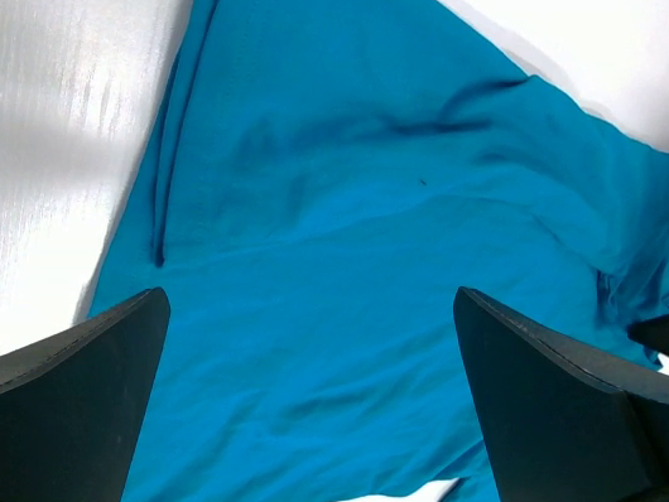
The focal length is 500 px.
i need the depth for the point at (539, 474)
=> The point at (539, 474) appears at a camera distance of 9.7 cm.
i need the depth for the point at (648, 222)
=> The point at (648, 222) appears at a camera distance of 41.9 cm.
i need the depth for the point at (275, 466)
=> The point at (275, 466) appears at a camera distance of 29.6 cm.
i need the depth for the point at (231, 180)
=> The point at (231, 180) appears at a camera distance of 20.7 cm.
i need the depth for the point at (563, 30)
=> The point at (563, 30) appears at a camera distance of 28.7 cm.
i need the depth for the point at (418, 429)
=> The point at (418, 429) appears at a camera distance of 36.0 cm.
